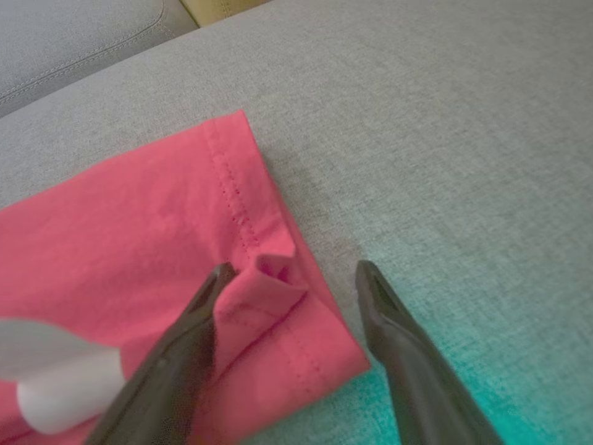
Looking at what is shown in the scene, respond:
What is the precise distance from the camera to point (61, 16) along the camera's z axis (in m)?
0.397

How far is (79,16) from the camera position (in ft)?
1.297

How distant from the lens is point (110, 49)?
383mm

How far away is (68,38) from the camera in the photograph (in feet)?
1.244

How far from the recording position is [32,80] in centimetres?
36.7
